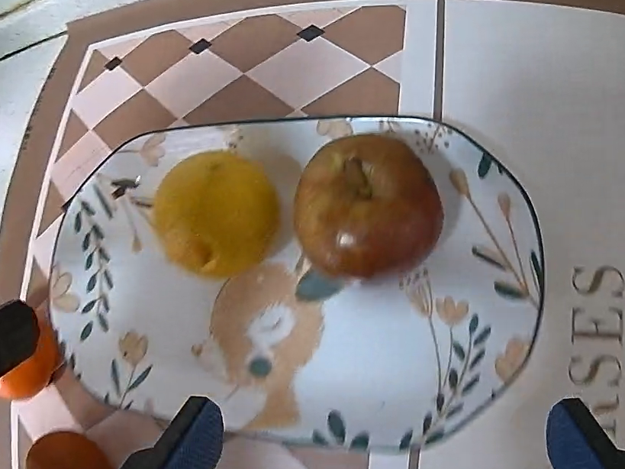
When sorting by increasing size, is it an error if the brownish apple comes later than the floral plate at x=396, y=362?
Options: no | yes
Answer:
yes
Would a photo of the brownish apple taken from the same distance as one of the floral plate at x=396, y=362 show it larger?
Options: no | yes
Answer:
no
